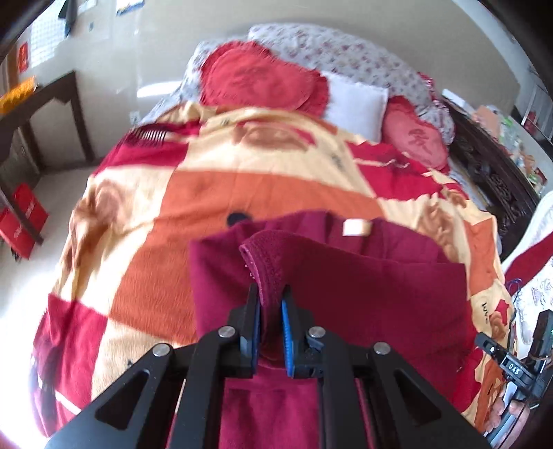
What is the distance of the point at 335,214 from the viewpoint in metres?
0.274

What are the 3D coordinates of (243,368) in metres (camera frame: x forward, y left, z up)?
(0.063, 0.008, -0.046)

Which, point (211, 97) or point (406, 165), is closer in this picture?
point (406, 165)

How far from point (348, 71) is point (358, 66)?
61mm

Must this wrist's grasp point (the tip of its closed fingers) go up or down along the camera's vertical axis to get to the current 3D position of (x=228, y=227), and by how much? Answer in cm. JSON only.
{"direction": "up", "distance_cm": 4.6}

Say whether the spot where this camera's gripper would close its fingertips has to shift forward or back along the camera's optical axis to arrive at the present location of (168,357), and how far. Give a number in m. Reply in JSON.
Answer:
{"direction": "back", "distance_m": 0.070}

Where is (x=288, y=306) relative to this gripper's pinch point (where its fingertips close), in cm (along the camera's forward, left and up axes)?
(-3.5, -1.0, 0.2)

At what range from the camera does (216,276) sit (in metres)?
0.202

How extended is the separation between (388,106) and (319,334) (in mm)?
976

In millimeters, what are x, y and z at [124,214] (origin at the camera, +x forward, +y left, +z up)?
(262, 212, 32)

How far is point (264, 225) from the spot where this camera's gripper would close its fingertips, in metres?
0.135

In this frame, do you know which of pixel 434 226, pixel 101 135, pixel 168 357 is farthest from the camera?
pixel 101 135

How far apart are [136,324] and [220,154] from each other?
27.7 centimetres

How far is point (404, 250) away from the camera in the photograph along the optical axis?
0.860 ft

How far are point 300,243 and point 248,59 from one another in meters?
0.737

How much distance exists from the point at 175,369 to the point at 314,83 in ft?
2.520

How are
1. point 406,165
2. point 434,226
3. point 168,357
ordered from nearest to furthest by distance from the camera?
1. point 168,357
2. point 434,226
3. point 406,165

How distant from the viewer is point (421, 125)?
2.172 ft

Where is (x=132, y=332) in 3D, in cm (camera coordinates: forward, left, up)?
(17.8, 14.5, -10.4)

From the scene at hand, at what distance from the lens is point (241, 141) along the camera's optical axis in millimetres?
340

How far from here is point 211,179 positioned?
0.290m

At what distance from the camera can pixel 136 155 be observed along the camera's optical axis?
300 millimetres

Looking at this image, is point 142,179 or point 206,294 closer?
point 206,294

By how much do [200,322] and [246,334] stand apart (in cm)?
13.2

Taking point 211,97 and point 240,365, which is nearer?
point 240,365

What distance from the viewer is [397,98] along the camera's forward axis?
65.1 cm

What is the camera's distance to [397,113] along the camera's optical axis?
668 mm
